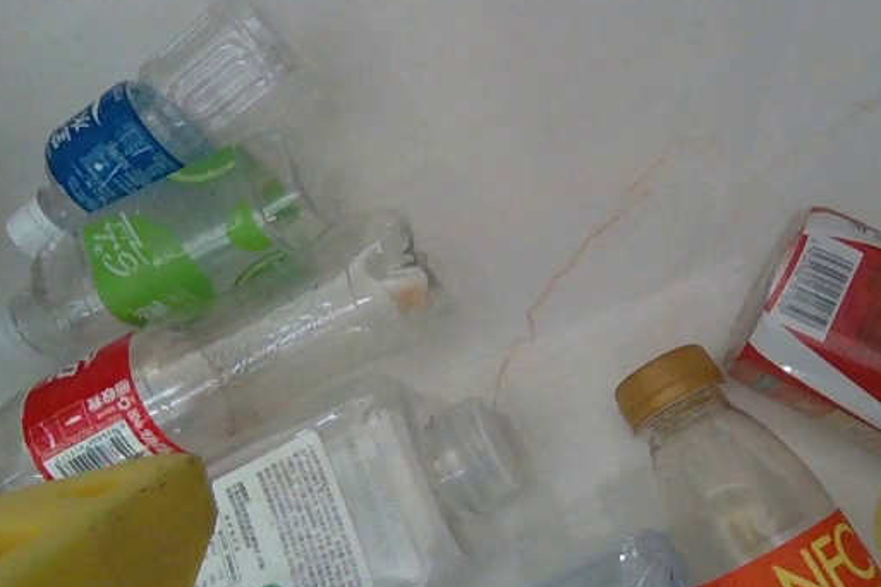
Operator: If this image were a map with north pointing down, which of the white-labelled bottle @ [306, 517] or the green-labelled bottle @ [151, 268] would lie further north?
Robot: the white-labelled bottle
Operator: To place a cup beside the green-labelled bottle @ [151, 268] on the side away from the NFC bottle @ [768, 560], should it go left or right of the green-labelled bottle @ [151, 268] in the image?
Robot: left
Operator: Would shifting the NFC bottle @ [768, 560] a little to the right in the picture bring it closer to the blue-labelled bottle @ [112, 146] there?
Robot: no
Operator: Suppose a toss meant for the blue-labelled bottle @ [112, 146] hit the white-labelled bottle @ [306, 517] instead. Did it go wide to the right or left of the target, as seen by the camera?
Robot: right
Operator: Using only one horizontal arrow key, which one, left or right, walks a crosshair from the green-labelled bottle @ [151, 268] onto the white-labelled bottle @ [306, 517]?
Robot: right
